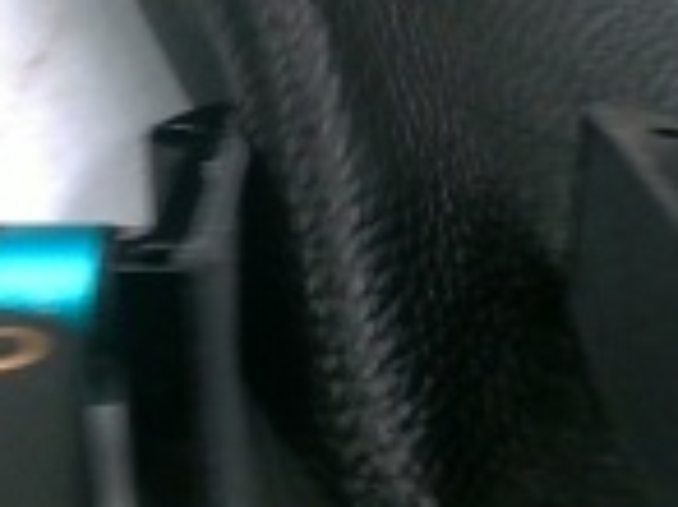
distant one of point (611,39), point (348,380): Point (611,39)
camera depth of point (205,421): 0.08 metres
point (366,25) to point (611,39) straight line: 0.04 metres
d(point (186,39), point (205,421)): 0.04 metres
camera-to-point (186,39) distance: 0.10 metres
3D distance between point (495,25) and point (606,288): 0.04 metres
point (366,25) depth value: 0.10 metres
